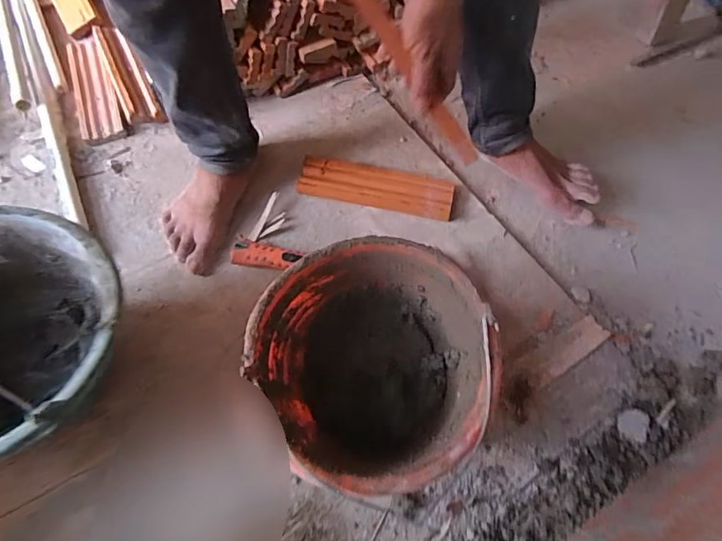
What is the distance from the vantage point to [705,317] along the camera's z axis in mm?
639

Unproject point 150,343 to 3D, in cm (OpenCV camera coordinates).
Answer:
(-27.5, 9.4, 64.4)

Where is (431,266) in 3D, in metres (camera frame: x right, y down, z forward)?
(0.074, -0.005, 0.493)

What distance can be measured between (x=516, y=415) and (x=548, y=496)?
93 millimetres

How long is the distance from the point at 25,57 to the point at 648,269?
41.39 inches

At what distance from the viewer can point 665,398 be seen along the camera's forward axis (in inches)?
22.91

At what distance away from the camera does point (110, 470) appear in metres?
0.573

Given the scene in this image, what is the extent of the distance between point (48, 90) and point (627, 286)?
962mm

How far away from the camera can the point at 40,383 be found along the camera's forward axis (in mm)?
580

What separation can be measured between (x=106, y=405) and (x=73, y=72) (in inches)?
22.97

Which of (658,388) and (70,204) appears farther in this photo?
(70,204)

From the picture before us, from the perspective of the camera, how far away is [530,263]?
66.9 centimetres

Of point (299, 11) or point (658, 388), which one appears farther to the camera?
point (299, 11)

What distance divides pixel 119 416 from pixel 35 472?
97 millimetres

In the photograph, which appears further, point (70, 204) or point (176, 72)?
point (70, 204)

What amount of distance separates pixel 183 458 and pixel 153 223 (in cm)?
32.7

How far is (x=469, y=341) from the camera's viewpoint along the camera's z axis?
0.493m

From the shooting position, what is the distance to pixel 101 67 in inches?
32.17

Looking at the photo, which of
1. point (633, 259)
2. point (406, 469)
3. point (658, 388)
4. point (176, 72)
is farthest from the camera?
point (633, 259)

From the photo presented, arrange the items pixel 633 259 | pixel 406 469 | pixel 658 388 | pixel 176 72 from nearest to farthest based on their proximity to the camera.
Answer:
pixel 406 469, pixel 176 72, pixel 658 388, pixel 633 259

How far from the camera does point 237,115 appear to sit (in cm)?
61.9

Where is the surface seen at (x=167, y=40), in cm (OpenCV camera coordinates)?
(-19.8, -23.7, 48.9)

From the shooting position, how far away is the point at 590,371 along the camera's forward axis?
23.44 inches
